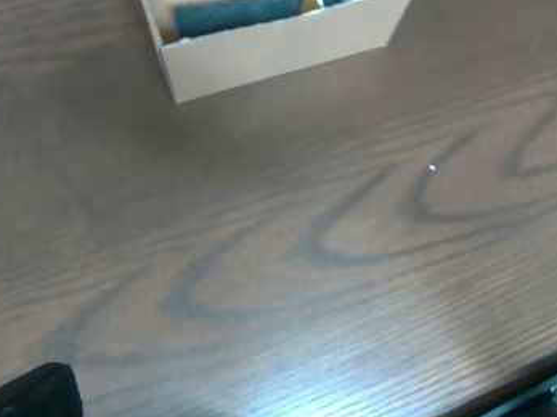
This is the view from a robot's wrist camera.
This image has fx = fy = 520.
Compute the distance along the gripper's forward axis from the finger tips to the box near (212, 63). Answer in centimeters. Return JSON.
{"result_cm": 31.5}

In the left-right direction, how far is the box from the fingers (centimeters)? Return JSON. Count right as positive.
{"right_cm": -7.4}

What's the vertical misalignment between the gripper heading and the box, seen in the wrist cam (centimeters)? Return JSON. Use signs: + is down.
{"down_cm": -0.1}

